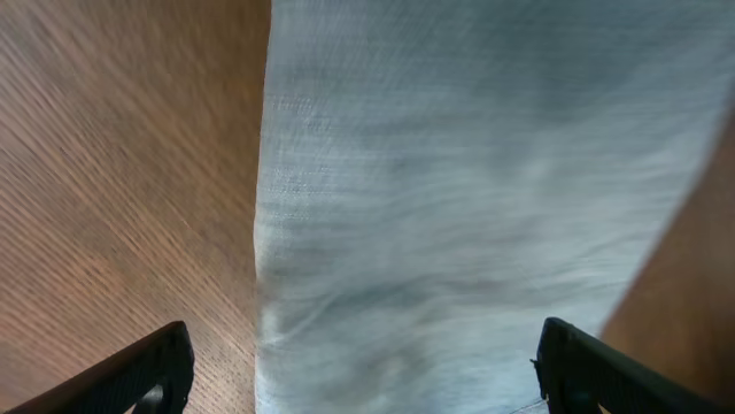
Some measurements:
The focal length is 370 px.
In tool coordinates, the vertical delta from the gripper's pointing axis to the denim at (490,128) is 34 mm up.
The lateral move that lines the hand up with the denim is 50 mm right.
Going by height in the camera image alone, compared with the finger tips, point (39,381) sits lower.
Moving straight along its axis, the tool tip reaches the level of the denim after 80 mm.
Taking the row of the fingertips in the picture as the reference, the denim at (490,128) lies above it.
